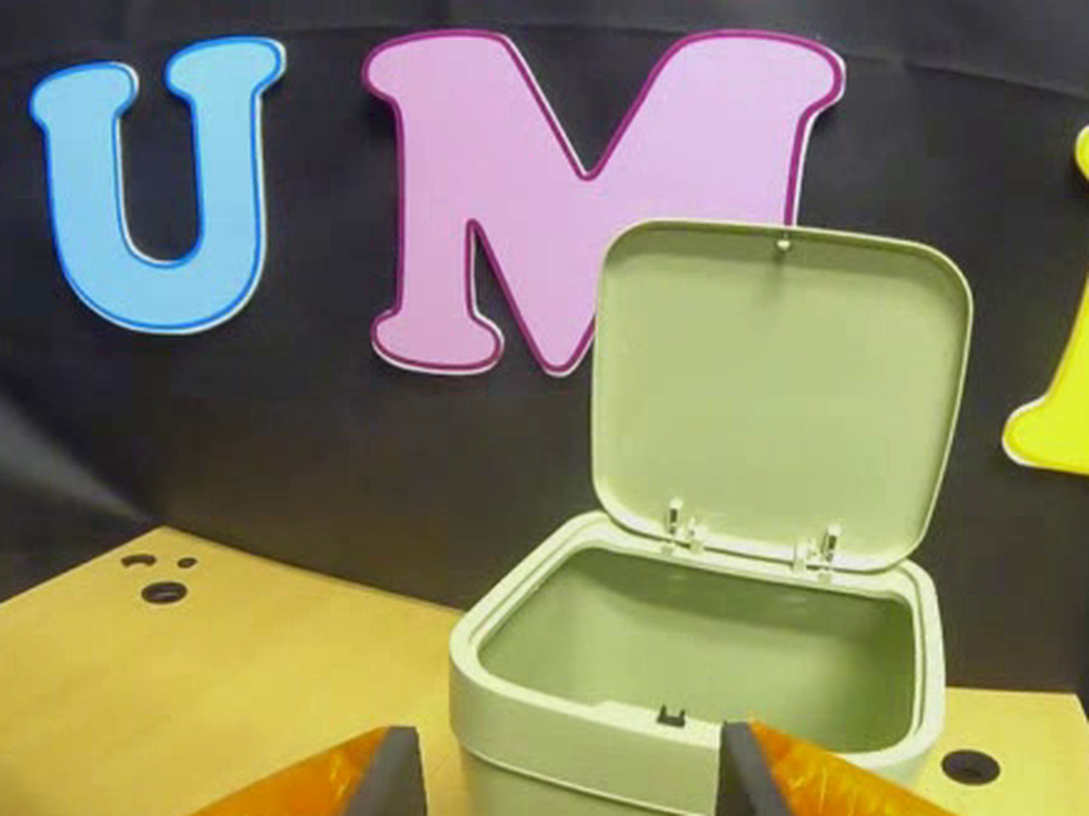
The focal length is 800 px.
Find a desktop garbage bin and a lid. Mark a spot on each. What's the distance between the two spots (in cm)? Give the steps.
Desktop garbage bin: pixel (718, 603), depth ≈ 45.0 cm
Lid: pixel (782, 331), depth ≈ 39.5 cm
Gap in the image plane ≈ 17.7 cm
Depth gap = 45.0 - 39.5 = 5.5 cm
Total distance = √(gap in the image plane² + depth gap²) = √(17.7² + 5.5²) = 18.5 cm
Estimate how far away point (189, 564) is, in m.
0.844
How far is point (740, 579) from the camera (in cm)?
43.2
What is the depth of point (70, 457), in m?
0.869
